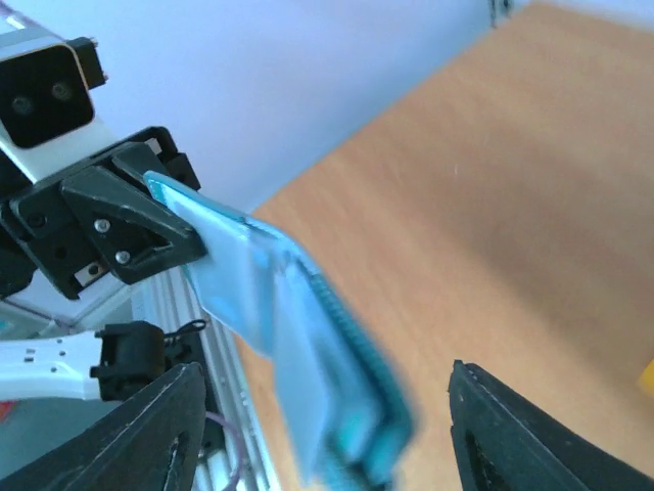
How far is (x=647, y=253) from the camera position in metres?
0.388

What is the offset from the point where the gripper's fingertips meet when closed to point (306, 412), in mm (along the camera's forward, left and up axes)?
(40, 7, -24)

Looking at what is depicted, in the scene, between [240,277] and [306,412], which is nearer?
[306,412]

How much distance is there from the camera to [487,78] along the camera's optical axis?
616 millimetres

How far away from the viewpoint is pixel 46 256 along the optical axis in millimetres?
208

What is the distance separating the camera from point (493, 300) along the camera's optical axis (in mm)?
434

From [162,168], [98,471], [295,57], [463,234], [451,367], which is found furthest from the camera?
[295,57]

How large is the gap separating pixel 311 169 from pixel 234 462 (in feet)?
1.495

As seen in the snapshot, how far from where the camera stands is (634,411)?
1.086 ft

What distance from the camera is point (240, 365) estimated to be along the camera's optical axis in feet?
1.794

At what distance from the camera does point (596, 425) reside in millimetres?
338

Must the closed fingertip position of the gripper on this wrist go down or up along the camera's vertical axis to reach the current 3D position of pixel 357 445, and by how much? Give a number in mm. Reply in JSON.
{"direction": "down", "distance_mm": 25}

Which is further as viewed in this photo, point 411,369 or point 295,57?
point 295,57

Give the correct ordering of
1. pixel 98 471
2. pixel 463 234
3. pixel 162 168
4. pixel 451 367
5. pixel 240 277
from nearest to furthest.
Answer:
pixel 98 471, pixel 240 277, pixel 162 168, pixel 451 367, pixel 463 234

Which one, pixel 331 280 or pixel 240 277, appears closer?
pixel 240 277

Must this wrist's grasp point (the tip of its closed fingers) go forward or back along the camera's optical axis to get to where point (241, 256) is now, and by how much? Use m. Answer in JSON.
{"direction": "forward", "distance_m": 0.071}

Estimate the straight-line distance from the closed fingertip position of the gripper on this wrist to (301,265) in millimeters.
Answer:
56

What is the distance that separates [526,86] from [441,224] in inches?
9.84

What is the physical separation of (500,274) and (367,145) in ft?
1.040

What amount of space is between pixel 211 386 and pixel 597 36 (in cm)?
72.3

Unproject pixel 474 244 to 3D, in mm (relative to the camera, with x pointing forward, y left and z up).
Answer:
(479, -180, -3)

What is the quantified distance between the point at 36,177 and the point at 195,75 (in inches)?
17.95

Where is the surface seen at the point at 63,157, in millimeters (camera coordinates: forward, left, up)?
(204, 134, 44)

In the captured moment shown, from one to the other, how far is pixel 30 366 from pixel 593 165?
656mm

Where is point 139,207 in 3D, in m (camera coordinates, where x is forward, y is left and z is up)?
(0.183, 0.084, 0.016)

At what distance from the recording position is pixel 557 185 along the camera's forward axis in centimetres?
46.9

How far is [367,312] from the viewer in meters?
0.499
